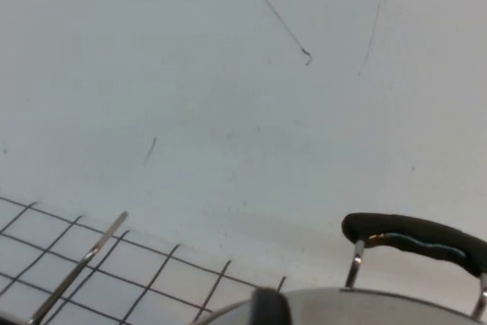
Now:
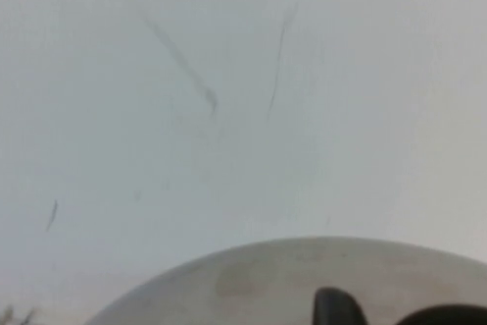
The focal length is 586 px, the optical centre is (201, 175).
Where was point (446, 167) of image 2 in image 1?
out of view
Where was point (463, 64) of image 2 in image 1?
out of view
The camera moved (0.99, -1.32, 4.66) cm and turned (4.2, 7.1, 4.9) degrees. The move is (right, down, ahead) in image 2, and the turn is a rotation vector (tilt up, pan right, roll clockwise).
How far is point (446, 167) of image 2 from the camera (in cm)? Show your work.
In image 1: out of view, so can't triangulate
Depth by eye ≈ 36.7 cm
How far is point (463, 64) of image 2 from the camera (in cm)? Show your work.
In image 1: out of view, so can't triangulate
Depth by eye ≈ 33.6 cm
